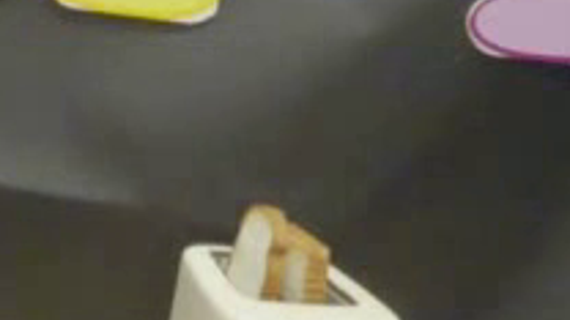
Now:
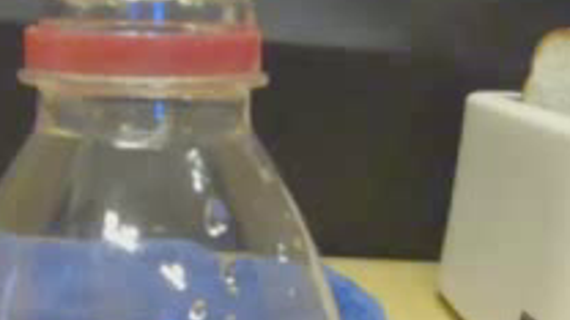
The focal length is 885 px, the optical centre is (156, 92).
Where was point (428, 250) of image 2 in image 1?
out of view
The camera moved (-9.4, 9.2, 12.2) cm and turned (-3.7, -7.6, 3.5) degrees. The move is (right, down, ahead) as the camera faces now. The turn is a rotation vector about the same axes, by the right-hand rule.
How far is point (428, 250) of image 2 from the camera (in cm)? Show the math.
Match in image 1: out of view, so can't triangulate
Depth by eye ≈ 68.0 cm
